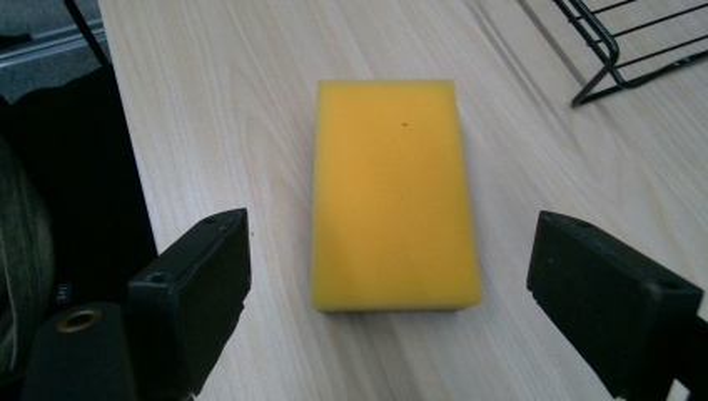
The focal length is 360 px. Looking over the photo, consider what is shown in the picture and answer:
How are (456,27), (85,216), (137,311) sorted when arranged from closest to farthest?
(137,311), (456,27), (85,216)

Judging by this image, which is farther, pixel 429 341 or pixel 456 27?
pixel 456 27

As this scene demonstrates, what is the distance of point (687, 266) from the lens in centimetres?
18.1

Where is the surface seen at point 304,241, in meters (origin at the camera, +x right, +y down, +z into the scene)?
(-0.025, 0.020, 0.187)

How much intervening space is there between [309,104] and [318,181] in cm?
7.3

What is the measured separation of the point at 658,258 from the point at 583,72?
11.6 centimetres

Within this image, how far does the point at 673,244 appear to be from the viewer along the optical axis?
0.606ft

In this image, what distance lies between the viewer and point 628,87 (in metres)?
0.217

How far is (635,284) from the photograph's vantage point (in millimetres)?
65

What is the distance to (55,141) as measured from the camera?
0.306 meters

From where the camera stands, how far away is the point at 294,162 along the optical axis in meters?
0.202

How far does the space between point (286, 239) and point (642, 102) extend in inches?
8.80

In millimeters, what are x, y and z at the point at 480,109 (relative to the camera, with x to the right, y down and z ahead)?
(75, -55, 214)

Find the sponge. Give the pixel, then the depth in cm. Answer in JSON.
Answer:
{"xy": [393, 186], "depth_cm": 16.0}

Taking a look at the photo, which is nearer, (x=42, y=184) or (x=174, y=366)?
(x=174, y=366)

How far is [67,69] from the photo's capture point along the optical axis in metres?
0.942

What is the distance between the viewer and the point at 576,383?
0.163 meters

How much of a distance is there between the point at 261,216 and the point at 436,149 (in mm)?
96
